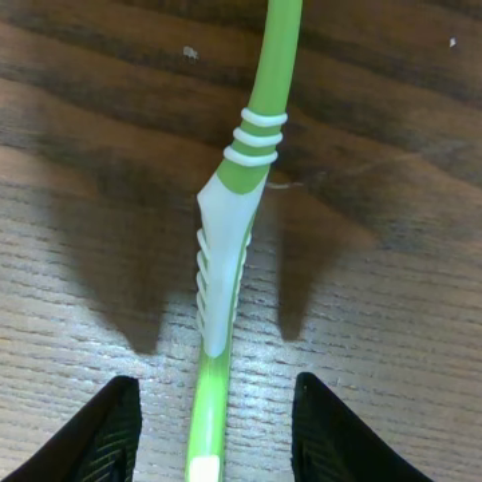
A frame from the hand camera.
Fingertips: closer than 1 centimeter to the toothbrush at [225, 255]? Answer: No.
